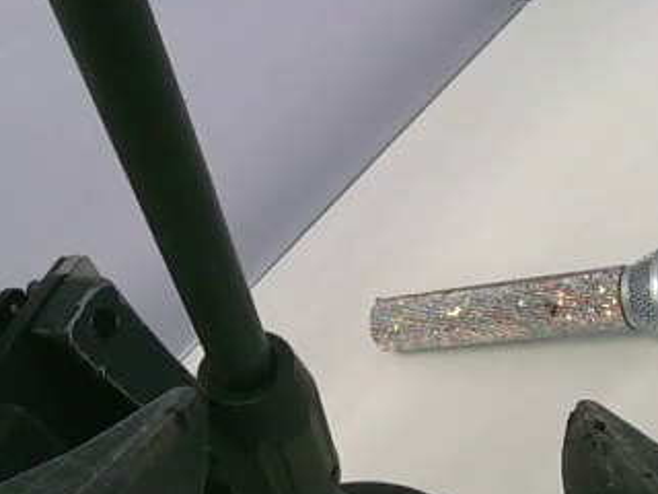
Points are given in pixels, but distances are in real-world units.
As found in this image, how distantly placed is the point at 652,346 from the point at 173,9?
0.484m

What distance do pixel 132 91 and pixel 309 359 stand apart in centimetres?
52.8

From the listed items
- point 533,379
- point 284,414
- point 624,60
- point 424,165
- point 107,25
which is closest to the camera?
point 107,25

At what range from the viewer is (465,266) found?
59.2 centimetres

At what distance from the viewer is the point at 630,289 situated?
0.440 meters

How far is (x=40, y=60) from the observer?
0.679 metres

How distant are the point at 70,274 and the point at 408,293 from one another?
418 millimetres

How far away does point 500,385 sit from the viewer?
50.4cm

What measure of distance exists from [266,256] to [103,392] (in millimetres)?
628

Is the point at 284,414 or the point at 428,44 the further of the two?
the point at 428,44

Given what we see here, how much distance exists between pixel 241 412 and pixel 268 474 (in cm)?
1.8

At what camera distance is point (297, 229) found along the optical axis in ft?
2.761

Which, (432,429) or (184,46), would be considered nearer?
(432,429)

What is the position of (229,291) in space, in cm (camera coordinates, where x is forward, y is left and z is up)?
(13.6, 1.6, -0.8)

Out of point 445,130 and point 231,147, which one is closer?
point 445,130

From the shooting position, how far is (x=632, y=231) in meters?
0.522

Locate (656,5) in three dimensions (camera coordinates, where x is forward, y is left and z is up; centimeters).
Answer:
(65.8, -27.0, 19.8)

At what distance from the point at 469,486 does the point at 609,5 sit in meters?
0.447

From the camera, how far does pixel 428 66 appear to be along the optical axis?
84.7 centimetres

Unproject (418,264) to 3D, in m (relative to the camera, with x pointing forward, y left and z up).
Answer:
(0.625, -0.070, -0.014)

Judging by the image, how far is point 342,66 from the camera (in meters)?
0.803

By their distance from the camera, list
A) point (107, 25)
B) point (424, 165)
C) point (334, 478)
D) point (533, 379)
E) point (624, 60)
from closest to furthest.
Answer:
point (107, 25) < point (334, 478) < point (533, 379) < point (624, 60) < point (424, 165)

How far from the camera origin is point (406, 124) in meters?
0.776
